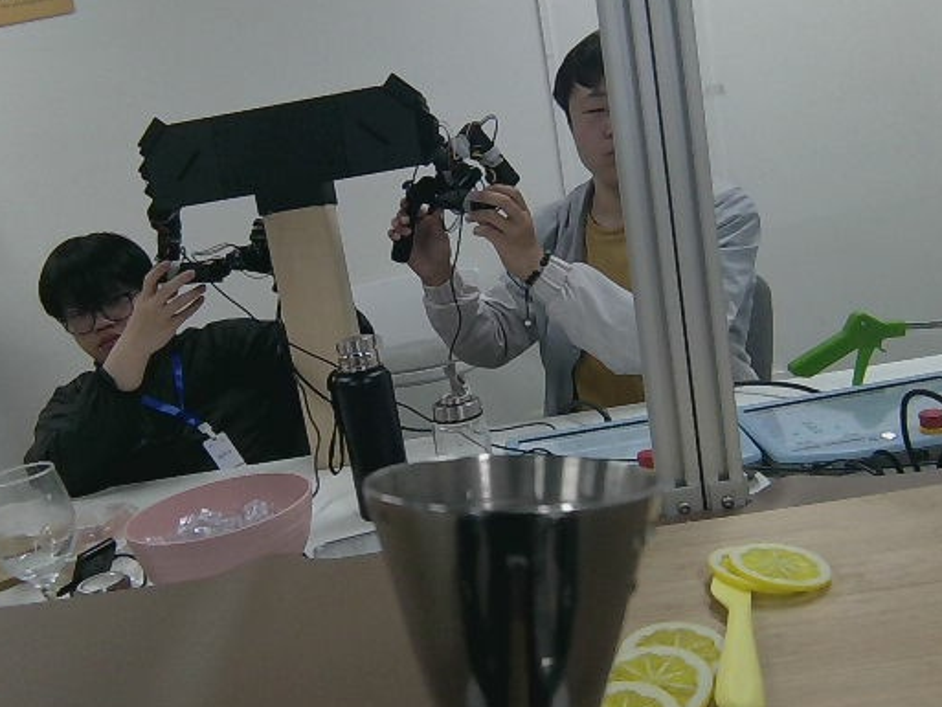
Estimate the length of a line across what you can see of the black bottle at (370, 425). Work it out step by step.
Real size: about 6.9 cm
Opposite edges: (341, 431), (397, 420)
Apparent size = sqrt((397 - 341)^2 + (431 - 420)^2) = 57 px
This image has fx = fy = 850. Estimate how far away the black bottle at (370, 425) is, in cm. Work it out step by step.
Depth = focal length * real size / apparent size = 850 * 6.9 / 57 = 102.9 cm
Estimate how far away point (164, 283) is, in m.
1.368
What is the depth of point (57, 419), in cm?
146.5
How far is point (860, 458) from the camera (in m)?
0.921
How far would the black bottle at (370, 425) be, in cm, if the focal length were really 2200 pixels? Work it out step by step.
Depth = focal length * real size / apparent size = 2200 * 6.9 / 57 = 266.3 cm
